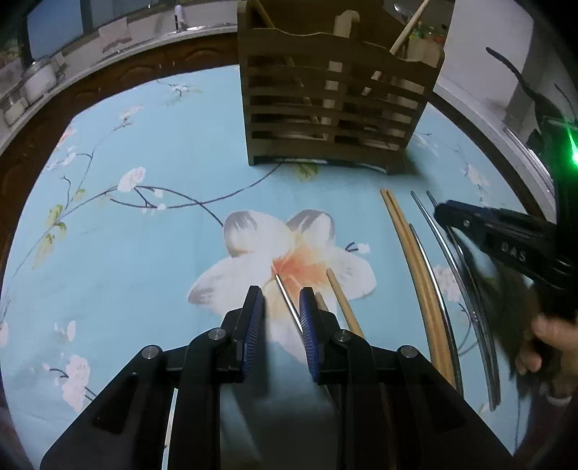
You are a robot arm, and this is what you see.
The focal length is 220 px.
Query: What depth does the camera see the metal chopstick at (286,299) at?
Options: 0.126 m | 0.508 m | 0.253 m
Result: 0.126 m
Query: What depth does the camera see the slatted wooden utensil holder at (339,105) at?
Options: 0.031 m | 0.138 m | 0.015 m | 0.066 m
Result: 0.138 m
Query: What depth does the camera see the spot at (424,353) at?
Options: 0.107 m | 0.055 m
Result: 0.107 m
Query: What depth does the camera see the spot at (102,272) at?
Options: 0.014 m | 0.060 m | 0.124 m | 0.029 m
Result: 0.124 m
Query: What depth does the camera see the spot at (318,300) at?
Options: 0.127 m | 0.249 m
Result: 0.127 m
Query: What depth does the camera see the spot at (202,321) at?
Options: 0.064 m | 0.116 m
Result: 0.116 m
